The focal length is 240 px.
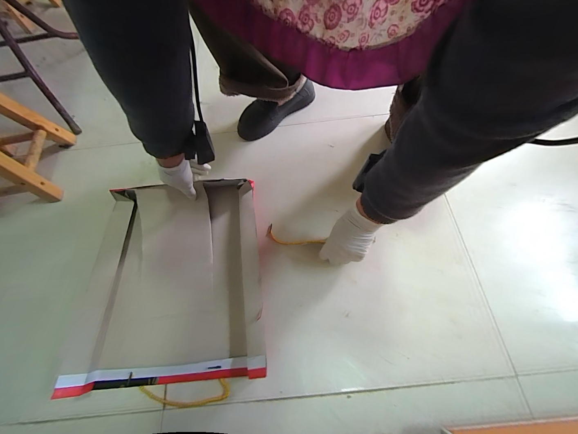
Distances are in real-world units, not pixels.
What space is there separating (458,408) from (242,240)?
461 millimetres

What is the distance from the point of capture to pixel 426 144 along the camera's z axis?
22.1 centimetres

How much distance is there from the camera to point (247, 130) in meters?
0.64

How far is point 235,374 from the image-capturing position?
425mm

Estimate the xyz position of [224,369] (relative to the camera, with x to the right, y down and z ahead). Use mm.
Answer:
(-113, 266, 427)

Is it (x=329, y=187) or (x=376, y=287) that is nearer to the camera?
(x=376, y=287)

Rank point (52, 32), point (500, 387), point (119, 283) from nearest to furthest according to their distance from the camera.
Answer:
point (500, 387), point (119, 283), point (52, 32)

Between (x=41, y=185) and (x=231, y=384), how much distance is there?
0.60m

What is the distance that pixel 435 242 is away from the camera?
507 mm

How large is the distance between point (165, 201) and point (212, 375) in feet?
1.18

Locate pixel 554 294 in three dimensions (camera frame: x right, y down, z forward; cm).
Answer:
(52.7, 15.4, 48.4)

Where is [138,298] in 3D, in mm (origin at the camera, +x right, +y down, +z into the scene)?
(-301, 163, 488)

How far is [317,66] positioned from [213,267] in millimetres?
422

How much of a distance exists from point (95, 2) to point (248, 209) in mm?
367

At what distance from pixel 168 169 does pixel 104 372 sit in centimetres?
37.3

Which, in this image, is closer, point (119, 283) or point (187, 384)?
point (187, 384)

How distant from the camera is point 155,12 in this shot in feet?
0.76

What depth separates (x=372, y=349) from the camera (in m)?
0.44

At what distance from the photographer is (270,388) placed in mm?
417

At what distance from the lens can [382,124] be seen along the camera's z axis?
62.9 centimetres

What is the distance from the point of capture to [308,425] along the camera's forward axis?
397mm

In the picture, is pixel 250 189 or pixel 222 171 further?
pixel 222 171

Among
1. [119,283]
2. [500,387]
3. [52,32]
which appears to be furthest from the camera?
[52,32]
